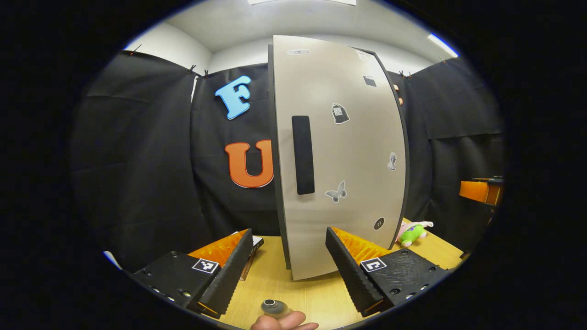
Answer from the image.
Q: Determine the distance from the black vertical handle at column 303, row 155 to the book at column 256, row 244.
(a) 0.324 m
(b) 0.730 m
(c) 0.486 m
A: (c)
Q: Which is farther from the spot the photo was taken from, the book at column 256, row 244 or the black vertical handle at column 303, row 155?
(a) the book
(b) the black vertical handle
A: (a)
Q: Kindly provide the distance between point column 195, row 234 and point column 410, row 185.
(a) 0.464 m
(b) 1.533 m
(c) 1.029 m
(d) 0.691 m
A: (b)
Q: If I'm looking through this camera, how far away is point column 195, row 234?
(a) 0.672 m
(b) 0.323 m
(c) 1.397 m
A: (a)
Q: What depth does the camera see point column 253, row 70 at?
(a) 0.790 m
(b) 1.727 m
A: (a)
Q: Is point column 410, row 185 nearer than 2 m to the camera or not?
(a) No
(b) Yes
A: (b)
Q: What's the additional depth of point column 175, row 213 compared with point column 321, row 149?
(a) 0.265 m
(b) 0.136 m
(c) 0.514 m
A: (a)
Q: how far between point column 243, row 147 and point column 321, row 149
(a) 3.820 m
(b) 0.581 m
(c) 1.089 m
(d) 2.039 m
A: (b)
